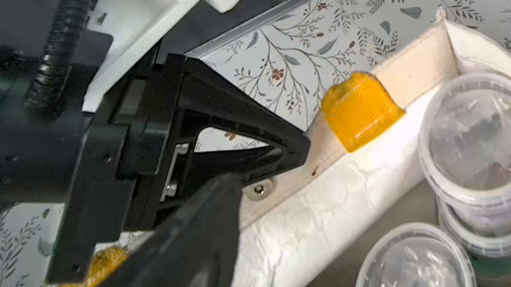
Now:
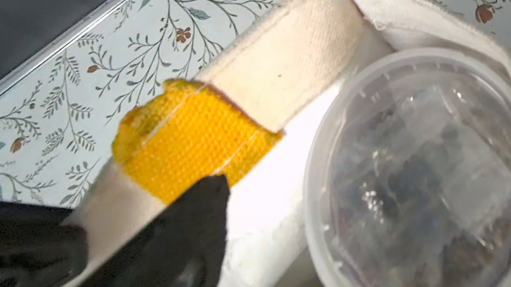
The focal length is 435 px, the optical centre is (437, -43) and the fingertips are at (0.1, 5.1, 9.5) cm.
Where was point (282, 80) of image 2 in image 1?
[410, 80]
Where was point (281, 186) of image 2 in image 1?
[402, 141]
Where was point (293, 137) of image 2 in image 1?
[410, 114]
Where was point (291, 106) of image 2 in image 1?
[412, 95]
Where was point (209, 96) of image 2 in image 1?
[374, 82]
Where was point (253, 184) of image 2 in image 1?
[387, 137]
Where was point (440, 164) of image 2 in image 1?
[489, 130]
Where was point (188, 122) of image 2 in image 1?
[361, 95]
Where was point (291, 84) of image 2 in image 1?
[415, 82]
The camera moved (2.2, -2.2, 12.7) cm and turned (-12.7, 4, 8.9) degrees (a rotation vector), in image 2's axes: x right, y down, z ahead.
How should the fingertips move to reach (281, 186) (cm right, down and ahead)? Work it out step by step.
Match in image 1: (402, 141)
Lens distortion: small
Without the rotation = (402, 141) rotated by (12.7, -4, -8.9) degrees = (395, 42)
Parallax in y = 42 − 186 = -144 px
Pixels from centre = 42 − (-43) = 85 px
Depth = (focal length × move down − pixels from centre × move ahead) / parallax = (435 × (-2.2) − 85 × 12.7) / (-144) = (-957 − 1079.5) / (-144) = -2036.5 / (-144) = 14.1 cm
Right of the camera ≈ -5.1 cm
Down from the camera ≈ 7.0 cm
From the fingertips = (right, down, depth) − fingertips = (-5.1, 7.0, 14.1) − (0.1, 5.1, 9.5) = (-5.2, 1.9, 4.6) cm
Between the fingers? no
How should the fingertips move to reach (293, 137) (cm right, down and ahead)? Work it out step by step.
Match in image 1: (410, 114)
Lens distortion: small
Without the rotation = (410, 114) rotated by (12.7, -4, -8.9) degrees = (398, 17)
Parallax in y = 17 − 137 = -120 px
Pixels from centre = 17 − (-43) = 60 px
Depth = (focal length × move down − pixels from centre × move ahead) / parallax = (435 × (-2.2) − 60 × 12.7) / (-120) = (-957 − 762) / (-120) = -1719 / (-120) = 14.3 cm
Right of the camera ≈ -4.7 cm
Down from the camera ≈ 5.5 cm
From the fingertips = (right, down, depth) − fingertips = (-4.7, 5.5, 14.3) − (0.1, 5.1, 9.5) = (-4.8, 0.4, 4.8) cm
Between the fingers? no
